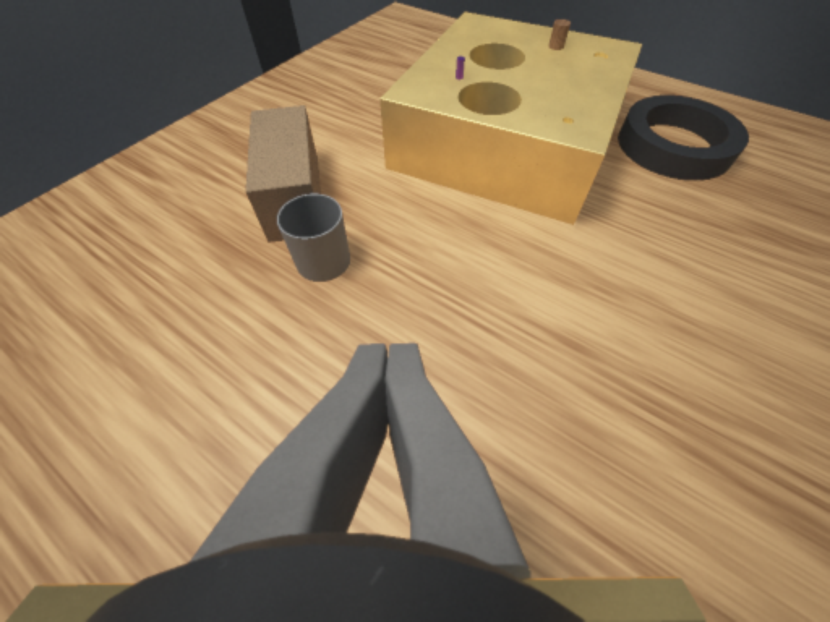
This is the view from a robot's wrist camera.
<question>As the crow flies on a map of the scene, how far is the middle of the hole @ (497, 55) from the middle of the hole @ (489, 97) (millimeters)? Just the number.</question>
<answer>77</answer>
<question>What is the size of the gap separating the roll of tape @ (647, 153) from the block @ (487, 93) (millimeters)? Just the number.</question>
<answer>12</answer>
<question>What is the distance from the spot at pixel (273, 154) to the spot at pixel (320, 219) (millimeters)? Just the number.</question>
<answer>63</answer>
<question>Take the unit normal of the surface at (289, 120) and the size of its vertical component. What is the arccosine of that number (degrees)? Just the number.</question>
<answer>0</answer>
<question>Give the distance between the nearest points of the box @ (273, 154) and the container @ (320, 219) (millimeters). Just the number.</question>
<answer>5</answer>
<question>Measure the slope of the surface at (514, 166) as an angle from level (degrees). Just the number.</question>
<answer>90</answer>
